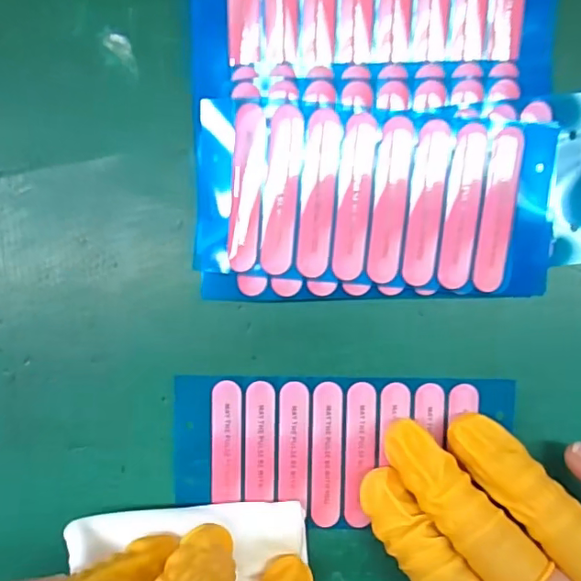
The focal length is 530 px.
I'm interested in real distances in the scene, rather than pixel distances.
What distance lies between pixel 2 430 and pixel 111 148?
0.106 metres

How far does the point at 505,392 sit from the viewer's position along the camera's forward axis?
0.184 m

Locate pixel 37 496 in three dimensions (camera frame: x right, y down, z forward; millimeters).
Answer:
(-90, 73, 178)

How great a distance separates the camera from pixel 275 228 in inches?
6.88

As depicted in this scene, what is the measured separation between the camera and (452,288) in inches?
7.07

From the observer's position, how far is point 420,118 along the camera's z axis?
175 mm

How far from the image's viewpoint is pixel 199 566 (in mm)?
129

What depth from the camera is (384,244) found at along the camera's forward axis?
0.177 metres

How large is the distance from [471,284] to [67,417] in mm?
147

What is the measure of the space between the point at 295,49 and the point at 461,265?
0.286 feet

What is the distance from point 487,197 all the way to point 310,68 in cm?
7.0

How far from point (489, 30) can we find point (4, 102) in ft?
0.525

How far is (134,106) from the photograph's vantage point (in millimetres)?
186

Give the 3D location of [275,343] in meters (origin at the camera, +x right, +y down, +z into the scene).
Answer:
(-0.005, 0.019, 0.183)

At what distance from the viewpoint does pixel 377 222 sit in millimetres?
177

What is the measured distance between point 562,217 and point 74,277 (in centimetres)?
16.7

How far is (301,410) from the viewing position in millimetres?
181

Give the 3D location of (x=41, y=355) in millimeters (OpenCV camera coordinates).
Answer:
(-88, 23, 182)
